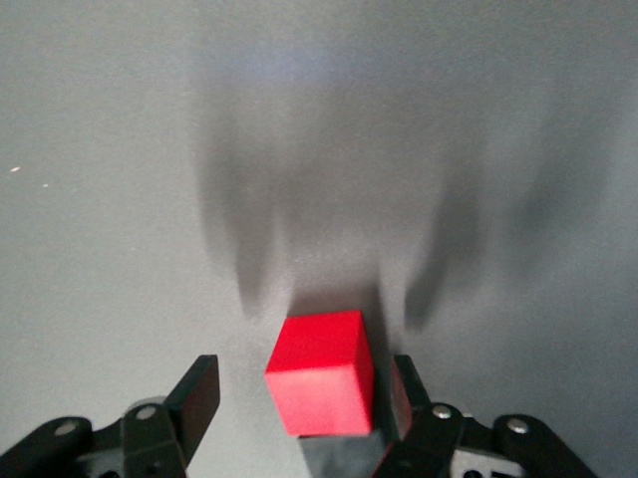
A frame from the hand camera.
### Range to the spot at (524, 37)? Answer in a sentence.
It's 125 millimetres away.

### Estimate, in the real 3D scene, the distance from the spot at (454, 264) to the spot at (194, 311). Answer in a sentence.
It's about 116 millimetres.

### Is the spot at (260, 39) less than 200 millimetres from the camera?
yes

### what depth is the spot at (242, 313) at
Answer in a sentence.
Its depth is about 174 millimetres.

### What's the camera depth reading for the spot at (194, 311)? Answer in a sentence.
I'd say 176 millimetres.

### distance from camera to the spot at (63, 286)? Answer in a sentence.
The depth is 178 millimetres.

